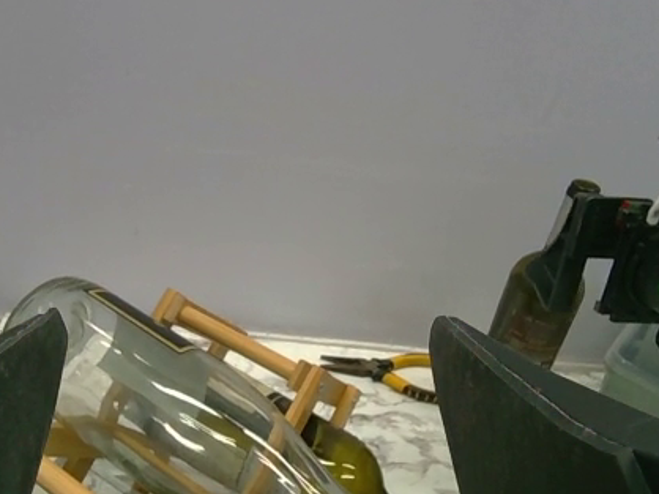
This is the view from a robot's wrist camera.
Find the depth of pixel column 650, row 460.
(A) 6.9 cm
(B) 14.6 cm
(C) 31.1 cm
(D) 3.3 cm
(A)
Find the depth of pixel column 189, row 231.
(A) 151.4 cm
(B) 34.5 cm
(C) 72.3 cm
(C)
Find the depth of pixel column 235, row 374.
(A) 70.0 cm
(B) 17.8 cm
(C) 9.0 cm
(D) 35.3 cm
(D)
Find the depth of pixel column 457, row 245.
(A) 540.8 cm
(B) 281.3 cm
(C) 146.3 cm
(D) 76.1 cm
(D)
Find the depth of pixel column 14, row 469.
(A) 11.5 cm
(B) 6.8 cm
(A)
